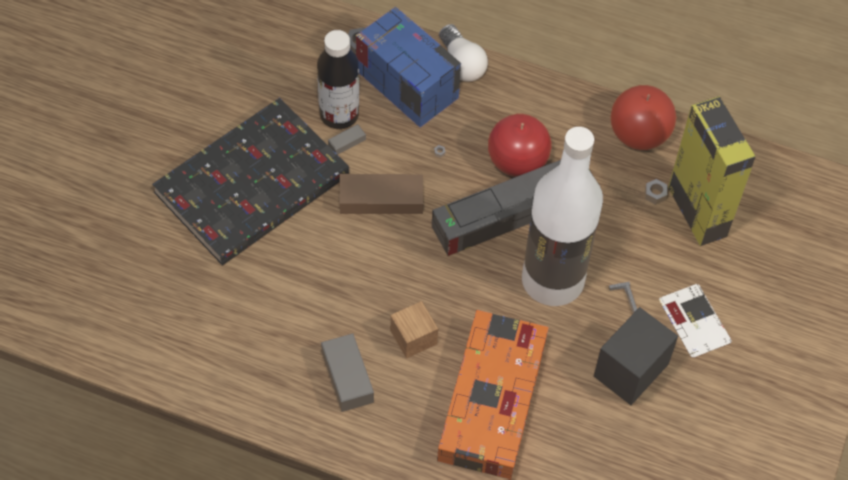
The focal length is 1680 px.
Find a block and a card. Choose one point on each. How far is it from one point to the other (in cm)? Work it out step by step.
Block: pixel (414, 329), depth: about 194.9 cm
Card: pixel (695, 320), depth: about 201.1 cm
Difference across the image: about 33.5 cm
Depth difference = 201.1 - 194.9 = 6.2 cm
Distance = sqrt(difference across the image^2 + depth difference^2) = sqrt(33.5^2 + 6.2^2) = 34.1 cm
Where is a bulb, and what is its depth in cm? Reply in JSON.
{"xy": [464, 53], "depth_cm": 214.4}
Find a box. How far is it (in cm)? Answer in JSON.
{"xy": [710, 170], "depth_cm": 195.8}
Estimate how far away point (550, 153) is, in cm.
212.8
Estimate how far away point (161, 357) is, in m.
1.968
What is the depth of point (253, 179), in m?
2.073
